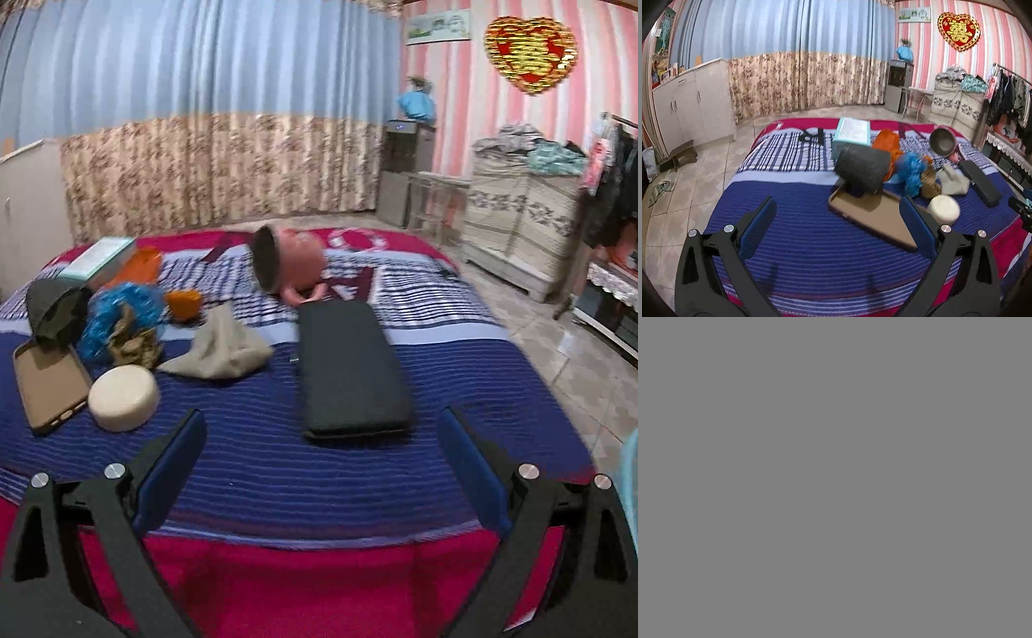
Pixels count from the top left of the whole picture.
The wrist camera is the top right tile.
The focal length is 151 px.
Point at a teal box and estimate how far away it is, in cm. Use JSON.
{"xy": [853, 134], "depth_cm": 29.6}
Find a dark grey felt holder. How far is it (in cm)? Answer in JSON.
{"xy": [864, 171], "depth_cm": 20.2}
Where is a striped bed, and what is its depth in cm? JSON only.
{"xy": [801, 234], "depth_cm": 16.4}
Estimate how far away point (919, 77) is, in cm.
225.5
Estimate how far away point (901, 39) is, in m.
2.12
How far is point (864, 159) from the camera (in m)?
0.21
